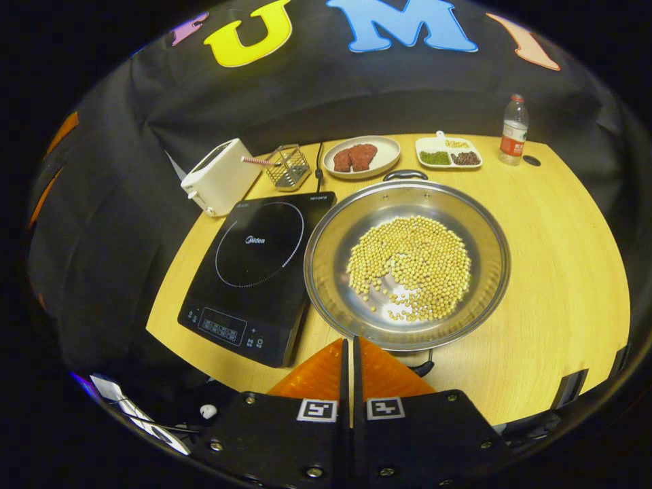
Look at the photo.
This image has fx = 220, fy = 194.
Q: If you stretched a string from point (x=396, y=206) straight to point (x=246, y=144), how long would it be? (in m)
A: Approximately 0.658 m
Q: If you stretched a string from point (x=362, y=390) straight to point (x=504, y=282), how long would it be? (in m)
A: Approximately 0.225 m
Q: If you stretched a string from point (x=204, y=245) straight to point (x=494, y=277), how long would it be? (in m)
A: Approximately 0.638 m
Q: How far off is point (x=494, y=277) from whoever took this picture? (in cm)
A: Approximately 21.3 cm
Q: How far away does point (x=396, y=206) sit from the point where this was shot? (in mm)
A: Approximately 346 mm
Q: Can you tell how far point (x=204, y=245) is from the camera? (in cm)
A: Approximately 53.9 cm
